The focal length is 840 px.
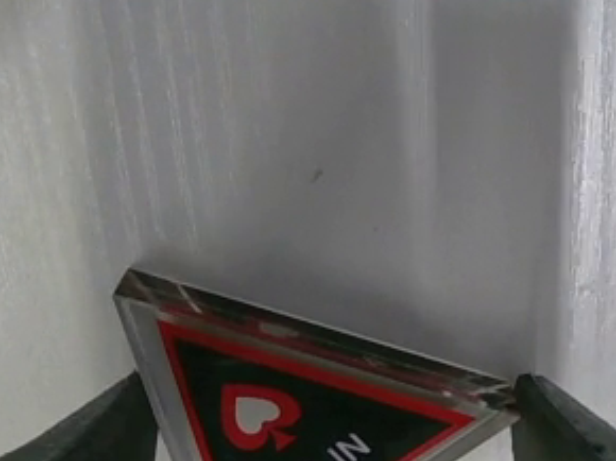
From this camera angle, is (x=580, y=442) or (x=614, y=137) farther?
(x=614, y=137)

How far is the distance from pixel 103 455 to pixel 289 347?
0.036 m

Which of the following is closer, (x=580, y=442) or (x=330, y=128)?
(x=580, y=442)

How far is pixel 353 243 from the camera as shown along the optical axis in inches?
5.35

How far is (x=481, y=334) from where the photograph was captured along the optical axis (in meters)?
0.141

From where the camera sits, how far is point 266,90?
127 millimetres

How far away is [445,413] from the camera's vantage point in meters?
0.138

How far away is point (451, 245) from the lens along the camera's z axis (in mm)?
135

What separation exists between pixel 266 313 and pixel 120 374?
30mm

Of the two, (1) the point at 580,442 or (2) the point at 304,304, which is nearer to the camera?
(1) the point at 580,442

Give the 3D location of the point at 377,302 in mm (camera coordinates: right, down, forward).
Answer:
(12, 12, 140)

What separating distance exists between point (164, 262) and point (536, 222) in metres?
0.061

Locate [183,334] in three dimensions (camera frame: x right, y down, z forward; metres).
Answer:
(-0.020, 0.017, 0.136)

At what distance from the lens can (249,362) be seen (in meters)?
0.137

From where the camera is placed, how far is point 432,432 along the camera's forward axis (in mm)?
140

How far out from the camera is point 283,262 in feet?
0.453

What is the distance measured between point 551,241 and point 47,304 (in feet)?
0.279

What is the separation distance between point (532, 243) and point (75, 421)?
0.075 metres

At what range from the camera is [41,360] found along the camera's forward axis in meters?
0.148

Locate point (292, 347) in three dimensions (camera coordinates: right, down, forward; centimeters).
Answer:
(-0.3, 1.9, 13.6)

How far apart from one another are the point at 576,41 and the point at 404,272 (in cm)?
4.5
